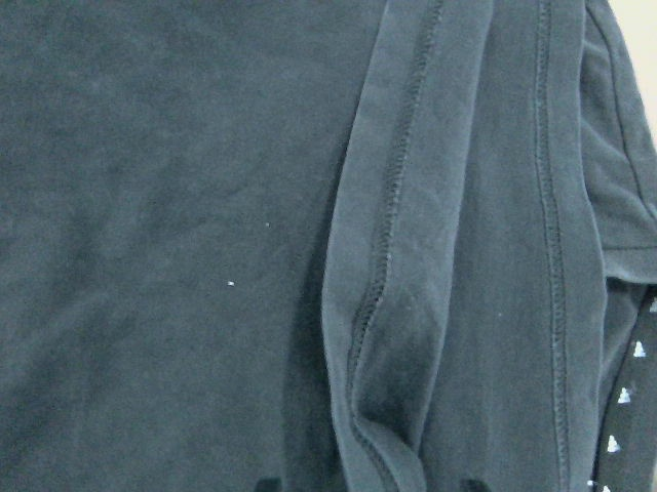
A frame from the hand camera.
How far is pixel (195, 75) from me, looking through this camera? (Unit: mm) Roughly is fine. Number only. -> 181
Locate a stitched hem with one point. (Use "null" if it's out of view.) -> (390, 309)
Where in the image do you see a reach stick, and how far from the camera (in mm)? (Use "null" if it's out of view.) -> null
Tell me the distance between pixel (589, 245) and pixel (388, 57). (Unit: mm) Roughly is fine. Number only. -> 108
